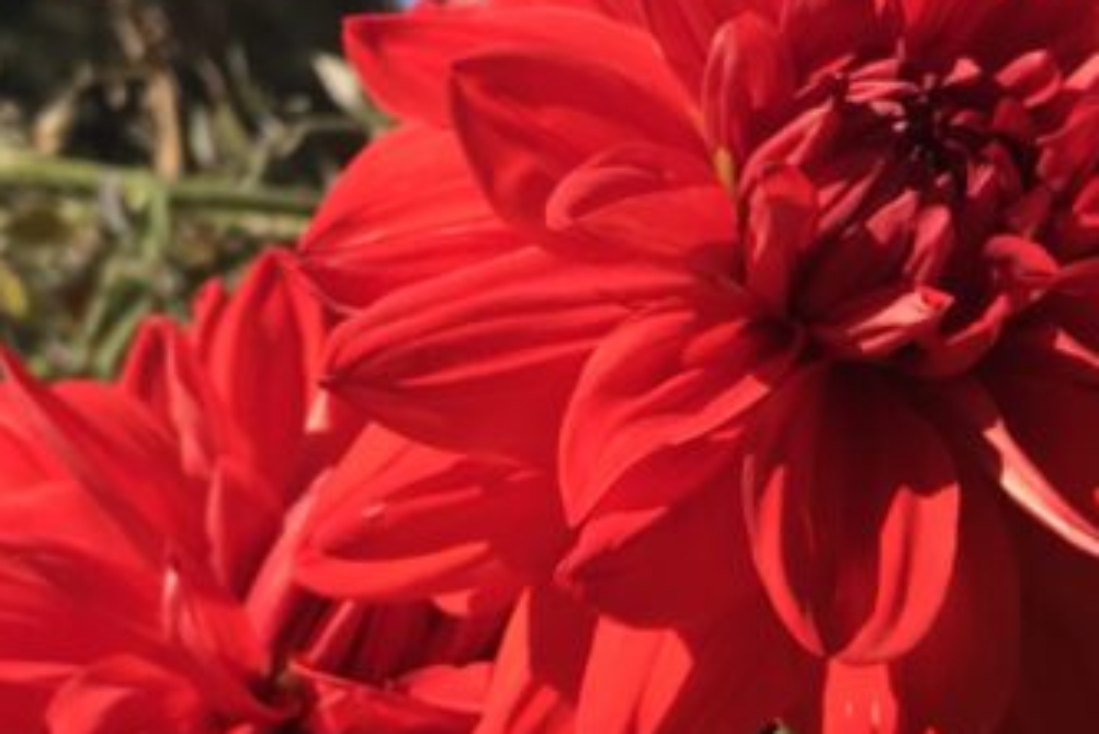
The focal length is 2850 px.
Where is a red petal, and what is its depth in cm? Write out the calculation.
Pixel: (475, 353)
Opposite edges: (333, 386), (620, 317)
Span in pixels = sqrt((620 - 333)^2 + (386 - 317)^2) = 295 px
Actual span ≈ 4.7 cm
Depth = focal length * actual span / span in pixels = 2850 * 4.7 / 295 = 45.4 cm
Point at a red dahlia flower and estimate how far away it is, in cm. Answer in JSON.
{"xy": [873, 297], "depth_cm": 46.9}
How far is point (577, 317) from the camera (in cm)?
46.0
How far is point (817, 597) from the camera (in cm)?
44.3
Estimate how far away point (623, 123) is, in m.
0.471
